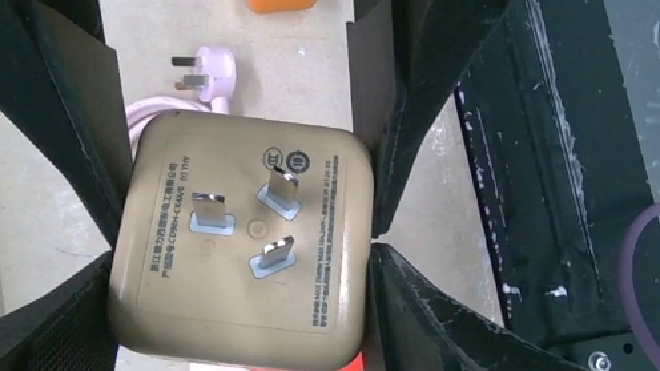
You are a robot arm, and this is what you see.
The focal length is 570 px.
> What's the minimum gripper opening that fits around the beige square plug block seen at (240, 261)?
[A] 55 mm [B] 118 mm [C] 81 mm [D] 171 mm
[A]
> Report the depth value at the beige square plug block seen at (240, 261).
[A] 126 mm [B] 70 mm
[A]
